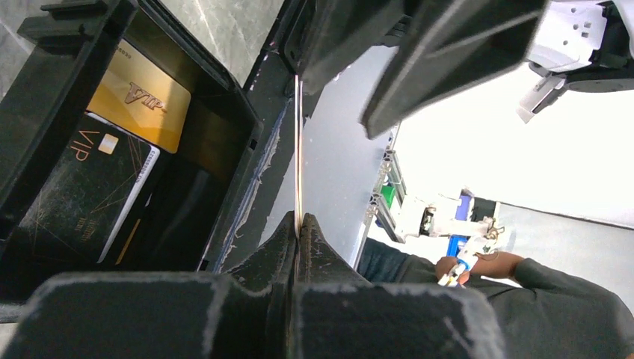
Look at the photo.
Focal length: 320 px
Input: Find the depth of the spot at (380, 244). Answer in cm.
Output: approx. 114.0 cm
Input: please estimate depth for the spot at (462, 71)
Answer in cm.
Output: approx. 13.8 cm
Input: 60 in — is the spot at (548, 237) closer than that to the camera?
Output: nope
